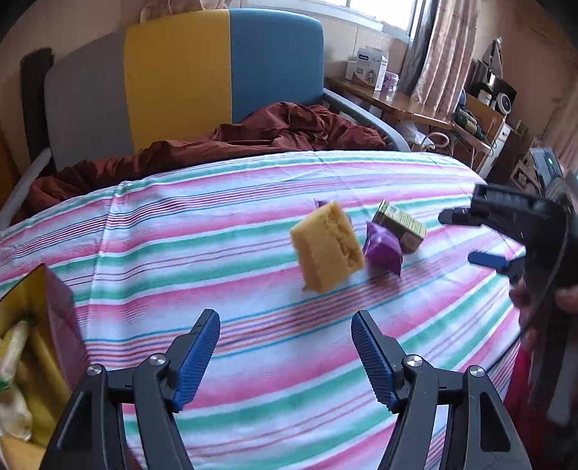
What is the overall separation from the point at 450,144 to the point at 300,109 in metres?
1.48

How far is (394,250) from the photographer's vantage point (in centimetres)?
23.0

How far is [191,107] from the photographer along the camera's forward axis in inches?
26.77

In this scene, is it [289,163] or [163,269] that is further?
[289,163]

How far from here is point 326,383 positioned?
16.0 centimetres

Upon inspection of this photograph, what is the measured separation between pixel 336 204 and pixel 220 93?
0.73 m

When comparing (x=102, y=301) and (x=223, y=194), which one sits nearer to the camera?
(x=102, y=301)

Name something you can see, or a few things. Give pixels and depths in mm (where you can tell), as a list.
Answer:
- maroon cloth [217, 144]: 372 mm
- small green box [400, 224]: 265 mm
- striped tablecloth [194, 235]: 248 mm
- gold tin [38, 319]
- yellow sponge [326, 247]: 199 mm
- wooden side table [408, 106]: 888 mm

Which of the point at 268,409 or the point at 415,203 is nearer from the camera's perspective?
the point at 268,409

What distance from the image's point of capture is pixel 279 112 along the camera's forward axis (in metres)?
0.51

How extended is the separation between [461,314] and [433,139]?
42.53 inches

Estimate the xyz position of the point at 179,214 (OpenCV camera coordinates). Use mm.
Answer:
(-136, -28, 267)

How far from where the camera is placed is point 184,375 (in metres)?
0.07

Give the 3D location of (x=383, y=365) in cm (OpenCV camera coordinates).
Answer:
(3.6, 4.8, 7.2)

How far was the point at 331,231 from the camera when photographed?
204mm

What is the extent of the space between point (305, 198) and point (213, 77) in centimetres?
65.9

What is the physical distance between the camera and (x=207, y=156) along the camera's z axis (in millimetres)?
358

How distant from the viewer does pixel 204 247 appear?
23.9 centimetres
